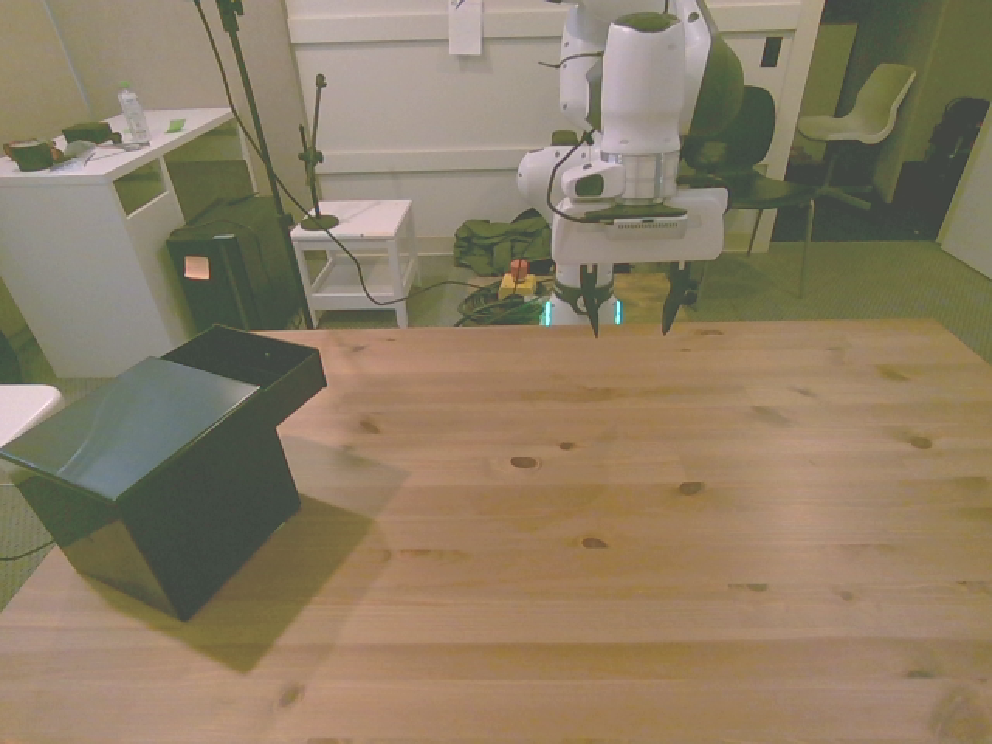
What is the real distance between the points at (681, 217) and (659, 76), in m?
0.154
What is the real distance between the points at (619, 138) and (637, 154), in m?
0.027
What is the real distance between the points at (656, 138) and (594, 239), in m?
0.125
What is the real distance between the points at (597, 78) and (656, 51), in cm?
8.8
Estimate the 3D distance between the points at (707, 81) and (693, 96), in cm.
2.1
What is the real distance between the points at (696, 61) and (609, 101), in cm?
13.3
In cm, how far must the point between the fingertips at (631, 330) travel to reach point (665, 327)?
4.2
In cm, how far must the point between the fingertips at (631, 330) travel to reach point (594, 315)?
5.7
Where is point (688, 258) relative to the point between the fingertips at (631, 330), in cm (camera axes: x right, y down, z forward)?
5.2, -8.0, -6.3
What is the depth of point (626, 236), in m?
0.696
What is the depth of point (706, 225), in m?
0.687
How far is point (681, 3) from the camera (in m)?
0.744
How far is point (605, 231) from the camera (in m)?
0.694
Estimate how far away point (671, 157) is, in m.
0.638
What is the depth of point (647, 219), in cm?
68.9
